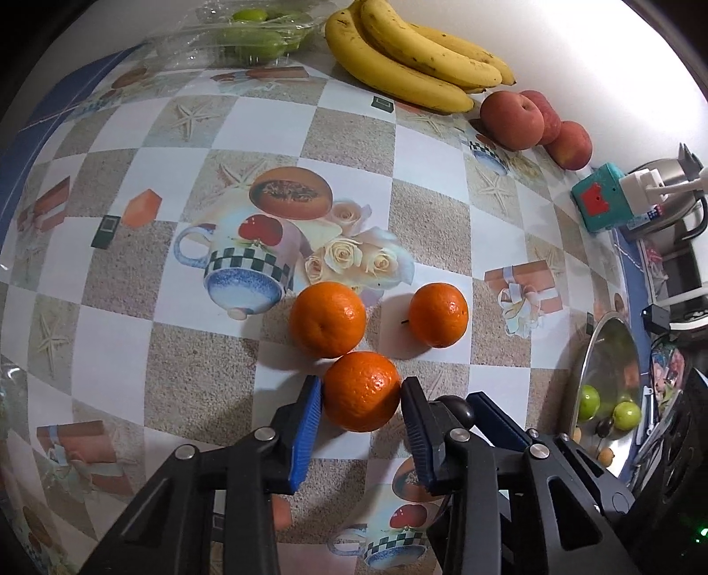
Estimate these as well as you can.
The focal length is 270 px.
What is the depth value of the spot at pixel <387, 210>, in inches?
6.8

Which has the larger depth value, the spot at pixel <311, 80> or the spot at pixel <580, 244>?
spot at pixel <580, 244>

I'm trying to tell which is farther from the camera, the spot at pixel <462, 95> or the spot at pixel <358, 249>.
spot at pixel <462, 95>

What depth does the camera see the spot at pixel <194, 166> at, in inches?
5.5

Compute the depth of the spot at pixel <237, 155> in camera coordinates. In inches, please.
5.9

